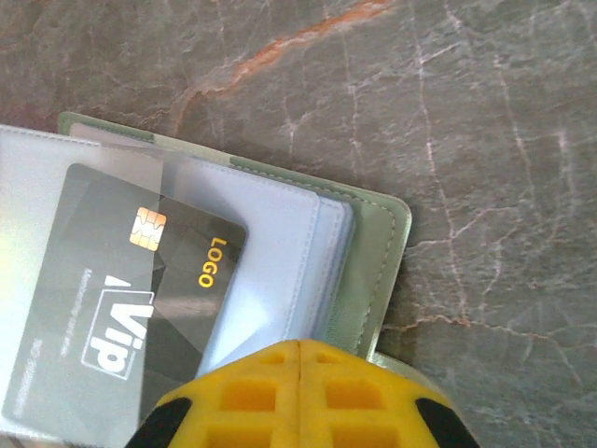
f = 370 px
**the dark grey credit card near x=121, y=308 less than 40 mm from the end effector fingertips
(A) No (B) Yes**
A

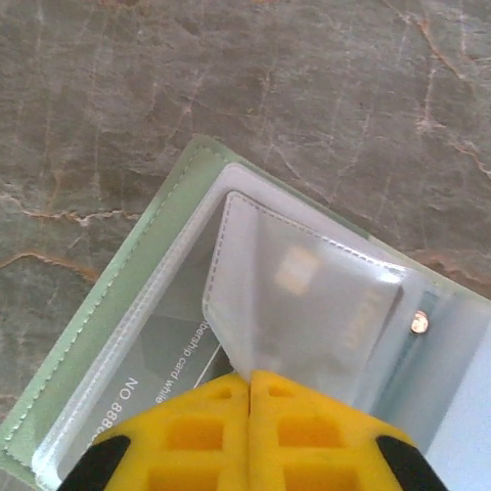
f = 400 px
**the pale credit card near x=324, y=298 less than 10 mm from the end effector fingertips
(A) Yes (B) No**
B

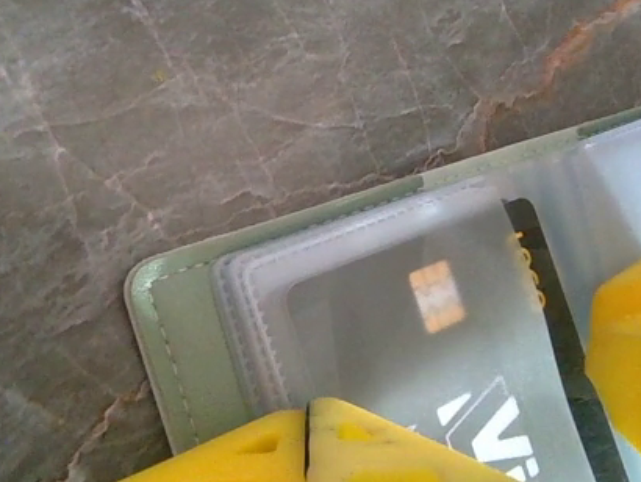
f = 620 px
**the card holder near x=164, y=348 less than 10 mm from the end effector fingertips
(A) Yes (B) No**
B

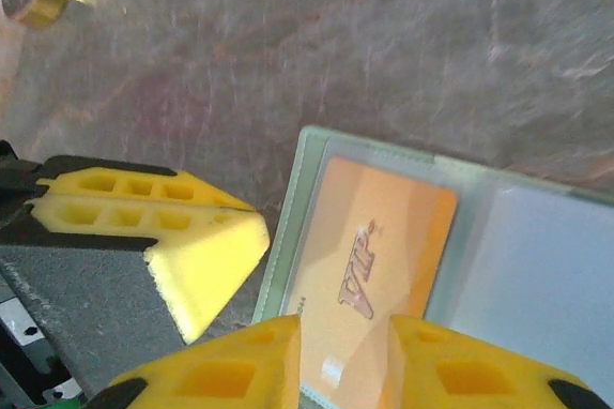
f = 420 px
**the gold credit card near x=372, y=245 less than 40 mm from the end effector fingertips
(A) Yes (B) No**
B

